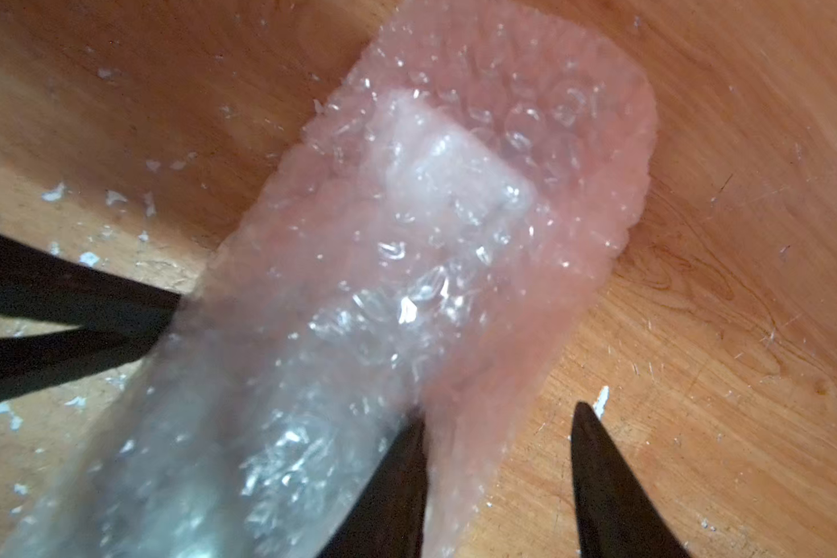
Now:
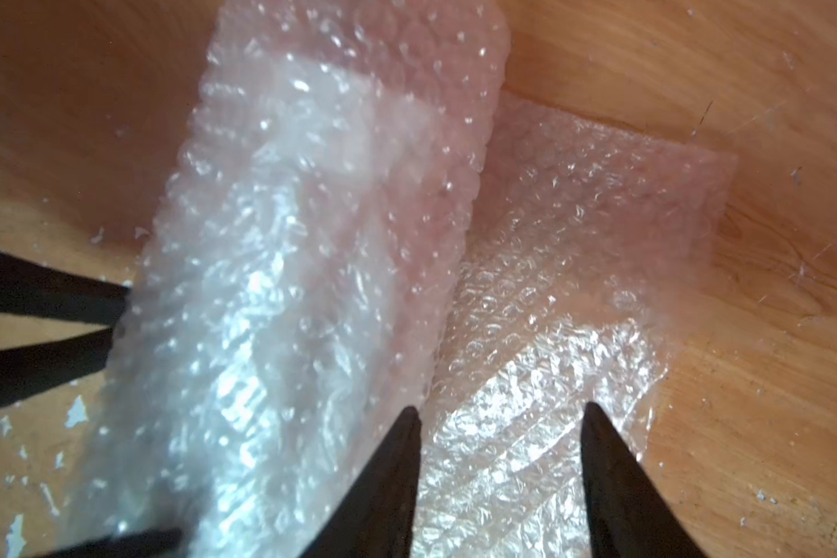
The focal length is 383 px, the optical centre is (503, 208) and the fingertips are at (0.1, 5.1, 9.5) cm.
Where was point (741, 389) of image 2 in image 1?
[707, 432]
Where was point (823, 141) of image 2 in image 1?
[809, 227]
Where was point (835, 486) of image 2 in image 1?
[761, 518]
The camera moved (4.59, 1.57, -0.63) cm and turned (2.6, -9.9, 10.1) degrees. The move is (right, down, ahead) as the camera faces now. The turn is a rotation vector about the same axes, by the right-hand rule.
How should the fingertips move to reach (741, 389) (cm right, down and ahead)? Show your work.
Match in image 1: (707, 432)
Lens distortion: small
Without the rotation = (707, 432) rotated by (-2.6, 9.9, -10.1) degrees = (855, 435)
Disparity in x = 855 − 741 = 114 px
Pixels from centre = 855 − 503 = 352 px
Depth = (focal length × move right − pixels from centre × move ahead) ÷ disparity = (383 × 4.59 − 352 × (-0.63)) ÷ 114 = (1757.97 − (-221.76)) ÷ 114 = 1979.73 ÷ 114 = 17.4 cm
Right of the camera ≈ 10.9 cm
Down from the camera ≈ 7.7 cm
From the fingertips = (right, down, depth) − fingertips = (10.9, 7.7, 17.4) − (0.1, 5.1, 9.5) = (10.8, 2.6, 7.9) cm
Is that point where the fingertips would close? no
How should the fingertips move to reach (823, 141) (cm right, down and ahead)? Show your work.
Match in image 1: (809, 227)
Lens distortion: small
Without the rotation = (809, 227) rotated by (-2.6, 9.9, -10.1) degrees = (936, 179)
Disparity in x = 936 − 823 = 113 px
Pixels from centre = 936 − 503 = 433 px
Depth = (focal length × move right − pixels from centre × move ahead) ÷ disparity = (383 × 4.59 − 433 × (-0.63)) ÷ 113 = (1757.97 − (-272.79)) ÷ 113 = 2030.76 ÷ 113 = 18.0 cm
Right of the camera ≈ 15.1 cm
Down from the camera ≈ -2.9 cm
From the fingertips = (right, down, depth) − fingertips = (15.1, -2.9, 18.0) − (0.1, 5.1, 9.5) = (15.0, -8.0, 8.5) cm
Is that point where the fingertips would close? no
